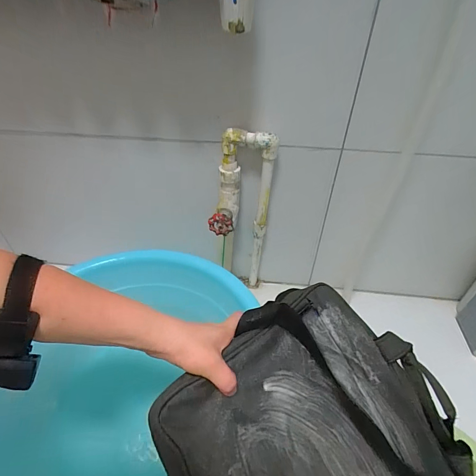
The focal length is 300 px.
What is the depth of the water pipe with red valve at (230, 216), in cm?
63.9
